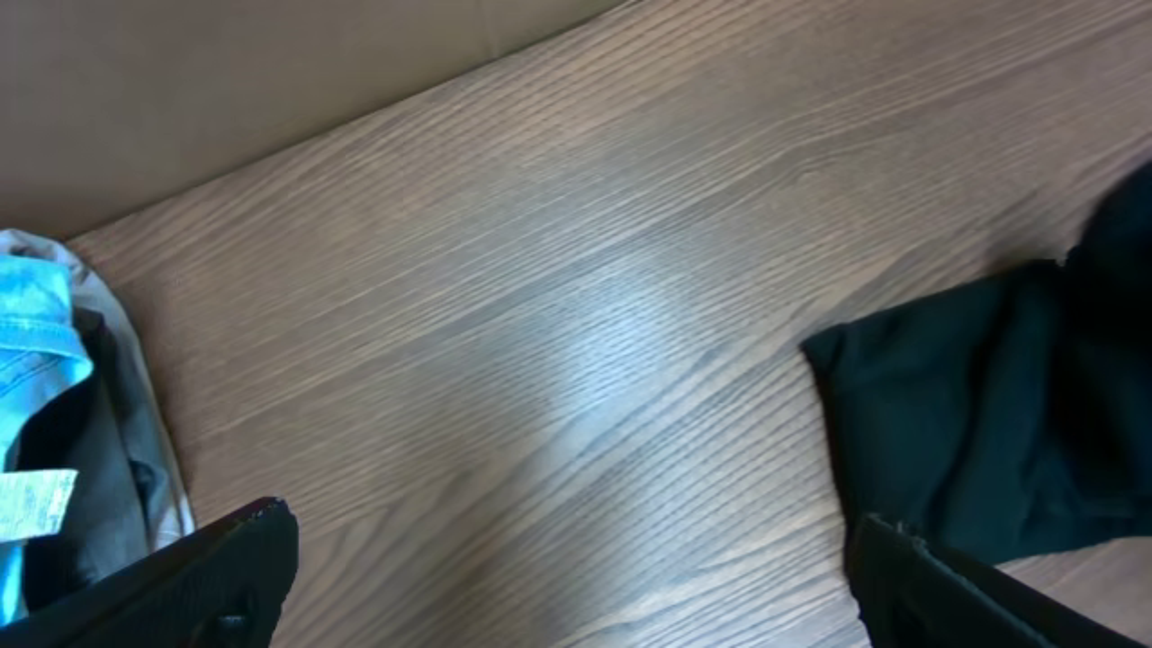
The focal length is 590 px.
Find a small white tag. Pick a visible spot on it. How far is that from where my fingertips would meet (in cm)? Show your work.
Where the fingertips would meet: at (572, 532), depth ≈ 9.5 cm
Small white tag: at (38, 488), depth ≈ 23.7 cm
Ahead = object depth - fingertip depth = 23.7 - 9.5 = 14.2 cm
Right of the fingertips ≈ -21.9 cm
Down from the fingertips ≈ 3.3 cm
Distance = √(ahead² + right² + down²) = √(14.2² + (-21.9)² + 3.3²) = 26.3 cm
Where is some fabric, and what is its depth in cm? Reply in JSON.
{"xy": [985, 384], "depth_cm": 36.9}
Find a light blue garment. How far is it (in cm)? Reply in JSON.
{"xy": [45, 362], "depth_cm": 26.0}
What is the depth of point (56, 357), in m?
0.266
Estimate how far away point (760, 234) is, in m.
0.410
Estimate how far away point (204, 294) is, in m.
0.390
